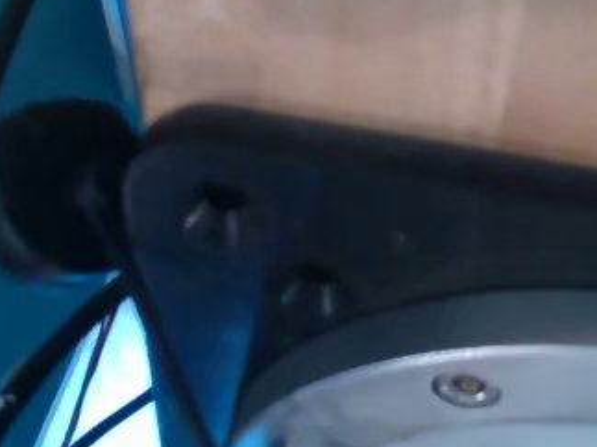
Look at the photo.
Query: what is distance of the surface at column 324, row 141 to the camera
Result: Maybe 12.2 cm.
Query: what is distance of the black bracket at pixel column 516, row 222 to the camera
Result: Maybe 12.2 cm.
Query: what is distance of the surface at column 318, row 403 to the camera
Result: Maybe 14.9 cm.
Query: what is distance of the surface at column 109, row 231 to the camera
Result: Maybe 14.0 cm.
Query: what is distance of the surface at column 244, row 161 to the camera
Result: Maybe 12.3 cm.
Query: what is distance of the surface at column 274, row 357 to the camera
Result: Maybe 15.1 cm.
